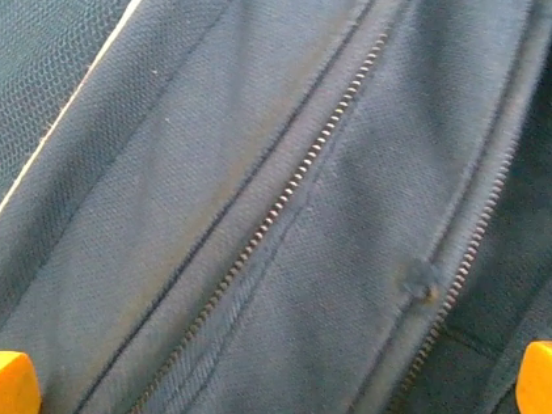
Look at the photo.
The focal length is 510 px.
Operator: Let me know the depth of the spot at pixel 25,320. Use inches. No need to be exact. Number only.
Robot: 4
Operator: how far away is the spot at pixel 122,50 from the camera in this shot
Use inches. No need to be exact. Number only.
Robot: 4
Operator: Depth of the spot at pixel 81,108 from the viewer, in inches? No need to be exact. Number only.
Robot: 4
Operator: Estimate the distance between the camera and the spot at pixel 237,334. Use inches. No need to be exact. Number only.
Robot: 4
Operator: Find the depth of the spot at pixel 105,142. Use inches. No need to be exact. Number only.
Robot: 4
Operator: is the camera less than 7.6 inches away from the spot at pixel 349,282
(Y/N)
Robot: Y
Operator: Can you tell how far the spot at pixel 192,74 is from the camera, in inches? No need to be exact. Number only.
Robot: 4
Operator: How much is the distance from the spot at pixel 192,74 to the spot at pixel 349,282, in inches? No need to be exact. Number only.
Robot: 2
